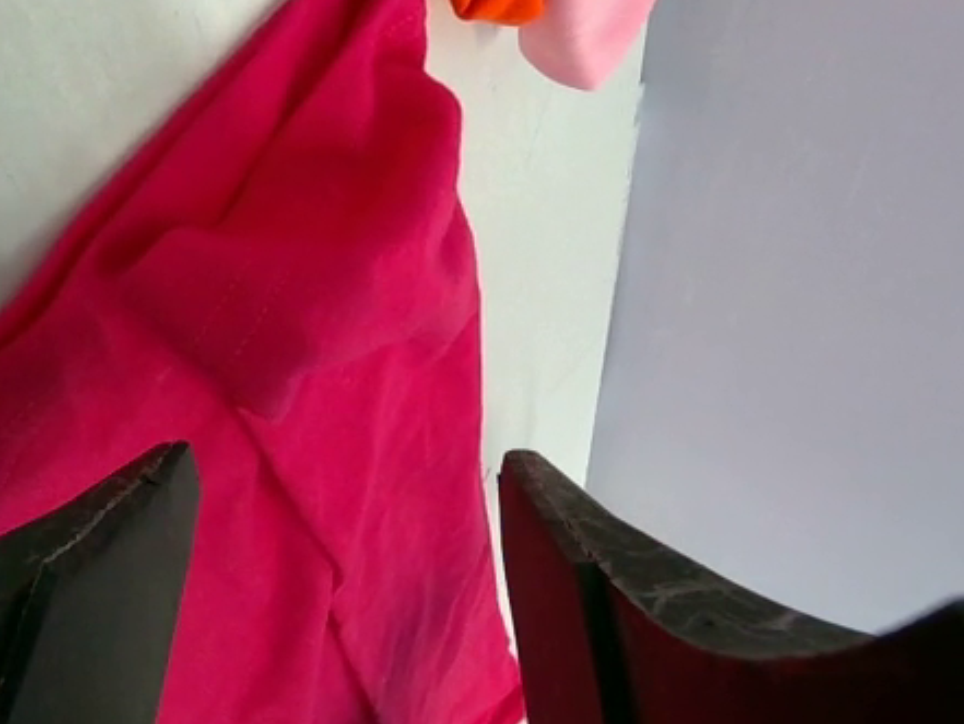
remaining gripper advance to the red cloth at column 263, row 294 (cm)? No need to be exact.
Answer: 2 cm
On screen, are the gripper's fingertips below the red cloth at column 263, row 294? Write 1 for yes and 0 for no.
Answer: 1
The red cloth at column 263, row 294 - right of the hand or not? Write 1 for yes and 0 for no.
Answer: 0
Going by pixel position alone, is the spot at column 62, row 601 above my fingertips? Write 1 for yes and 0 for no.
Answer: 0
